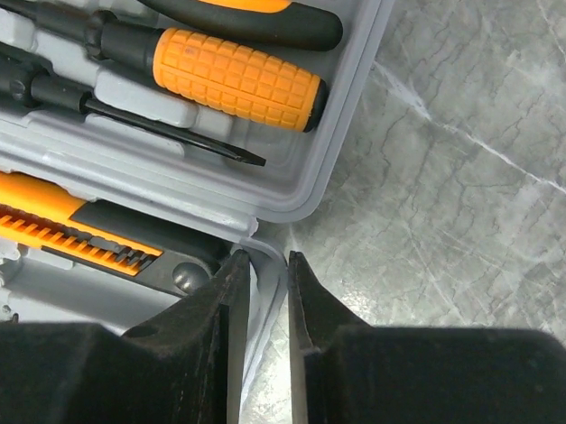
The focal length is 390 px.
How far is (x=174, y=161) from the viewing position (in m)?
0.139

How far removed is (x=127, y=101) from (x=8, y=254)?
0.079 m

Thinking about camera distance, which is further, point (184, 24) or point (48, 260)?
point (48, 260)

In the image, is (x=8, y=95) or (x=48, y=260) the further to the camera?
(x=48, y=260)

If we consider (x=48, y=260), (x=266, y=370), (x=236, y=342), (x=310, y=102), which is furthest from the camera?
(x=266, y=370)

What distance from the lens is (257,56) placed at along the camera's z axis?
0.414ft

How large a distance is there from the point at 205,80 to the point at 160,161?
0.108 ft

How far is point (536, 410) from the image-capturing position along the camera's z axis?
0.029 m

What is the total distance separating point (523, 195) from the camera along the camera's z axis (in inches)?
6.03

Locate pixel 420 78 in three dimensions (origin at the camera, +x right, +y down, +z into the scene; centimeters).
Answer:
(5.0, -4.9, 14.3)

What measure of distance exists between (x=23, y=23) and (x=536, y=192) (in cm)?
19.9

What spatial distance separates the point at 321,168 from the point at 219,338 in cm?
7.1

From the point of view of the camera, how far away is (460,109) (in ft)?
0.477

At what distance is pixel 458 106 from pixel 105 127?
130mm

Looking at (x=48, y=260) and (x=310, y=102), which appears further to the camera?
(x=48, y=260)

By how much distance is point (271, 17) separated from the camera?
0.125 meters

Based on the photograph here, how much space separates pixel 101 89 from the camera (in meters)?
0.136

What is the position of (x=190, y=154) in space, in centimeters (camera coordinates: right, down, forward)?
(-3.4, -2.1, 14.3)

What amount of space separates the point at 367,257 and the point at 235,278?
0.074 m

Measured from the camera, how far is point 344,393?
0.033m

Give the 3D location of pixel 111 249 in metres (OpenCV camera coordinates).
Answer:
(-0.065, 0.014, 0.148)

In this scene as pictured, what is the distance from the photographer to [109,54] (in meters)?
0.132

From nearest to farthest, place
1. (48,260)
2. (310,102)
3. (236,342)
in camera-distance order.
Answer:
(236,342), (310,102), (48,260)
